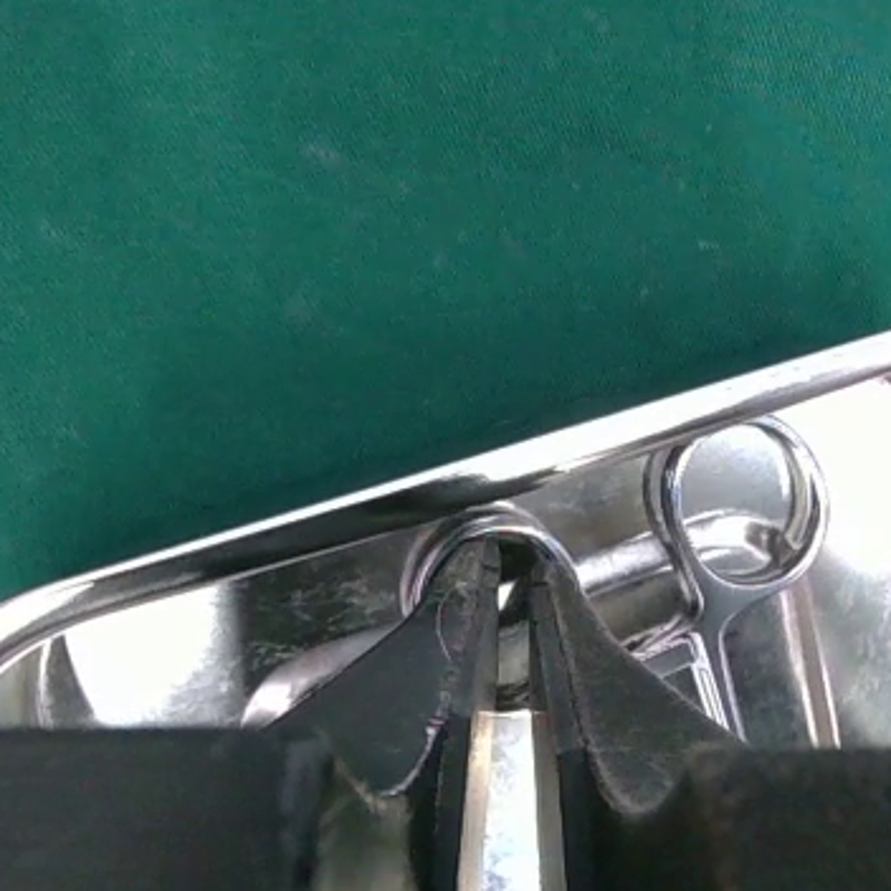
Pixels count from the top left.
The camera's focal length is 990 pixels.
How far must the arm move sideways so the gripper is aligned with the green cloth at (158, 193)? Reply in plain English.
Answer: I'd say 47 mm to the left.
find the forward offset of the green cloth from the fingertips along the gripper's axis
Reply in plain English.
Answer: About 27 mm.
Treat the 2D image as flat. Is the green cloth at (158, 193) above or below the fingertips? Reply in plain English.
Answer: The green cloth at (158, 193) appears above the fingertips in the 2D image.
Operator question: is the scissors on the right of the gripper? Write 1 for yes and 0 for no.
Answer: 1
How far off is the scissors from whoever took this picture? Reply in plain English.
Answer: It's 165 mm away.
